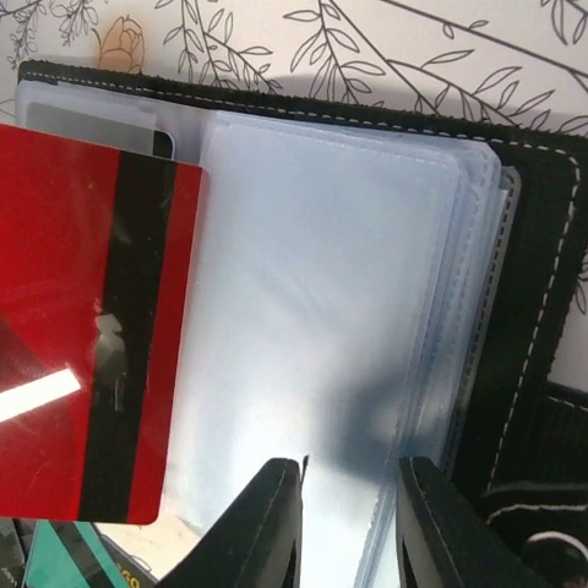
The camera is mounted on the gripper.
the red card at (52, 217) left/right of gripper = left
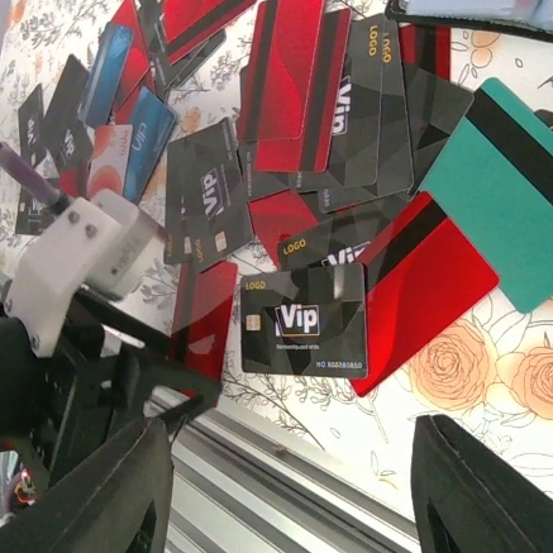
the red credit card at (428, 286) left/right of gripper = right
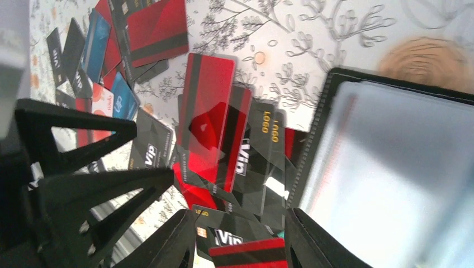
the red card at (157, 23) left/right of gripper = left
